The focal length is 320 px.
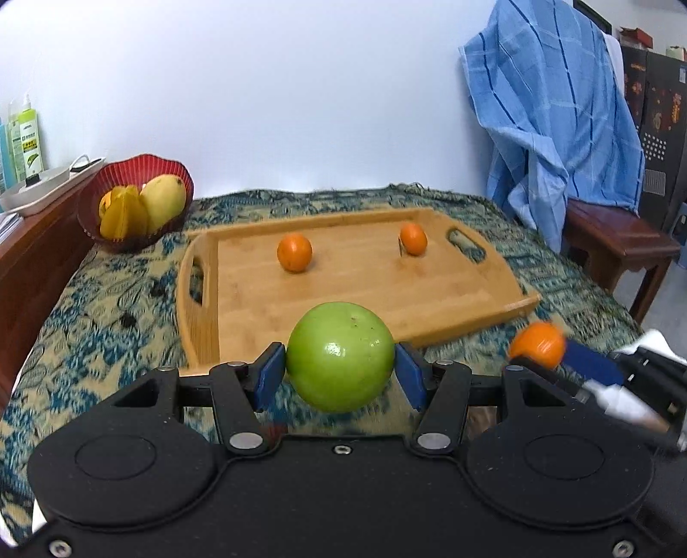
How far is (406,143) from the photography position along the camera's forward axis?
757 millimetres

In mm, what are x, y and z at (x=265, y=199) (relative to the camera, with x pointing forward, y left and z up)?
(597, 146, 137)

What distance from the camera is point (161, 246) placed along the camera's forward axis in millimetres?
429

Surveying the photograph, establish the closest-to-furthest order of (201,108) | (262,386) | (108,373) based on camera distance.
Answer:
1. (262,386)
2. (108,373)
3. (201,108)

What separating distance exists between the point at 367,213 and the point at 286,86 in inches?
14.93

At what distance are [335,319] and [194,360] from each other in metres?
0.153

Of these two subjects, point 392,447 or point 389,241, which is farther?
point 389,241

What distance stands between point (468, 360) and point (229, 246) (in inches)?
12.85

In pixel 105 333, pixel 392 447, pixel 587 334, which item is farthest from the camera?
pixel 587 334

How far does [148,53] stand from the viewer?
0.486 meters

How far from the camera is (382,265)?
0.394 metres

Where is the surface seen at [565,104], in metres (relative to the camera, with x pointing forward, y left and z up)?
(0.619, -0.602, 0.450)

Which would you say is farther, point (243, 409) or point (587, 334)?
point (587, 334)

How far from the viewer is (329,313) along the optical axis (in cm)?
14.7

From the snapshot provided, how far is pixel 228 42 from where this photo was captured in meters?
0.530

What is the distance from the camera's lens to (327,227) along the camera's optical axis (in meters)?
0.474

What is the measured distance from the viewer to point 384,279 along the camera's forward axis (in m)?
0.370

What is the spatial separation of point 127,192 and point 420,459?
0.470 metres

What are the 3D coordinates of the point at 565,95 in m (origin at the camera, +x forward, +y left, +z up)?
(0.614, -0.607, 0.477)

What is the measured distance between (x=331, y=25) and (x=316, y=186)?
1.301 feet

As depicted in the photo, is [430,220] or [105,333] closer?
[105,333]

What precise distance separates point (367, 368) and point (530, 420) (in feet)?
0.259

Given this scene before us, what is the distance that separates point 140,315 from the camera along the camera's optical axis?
0.307 metres
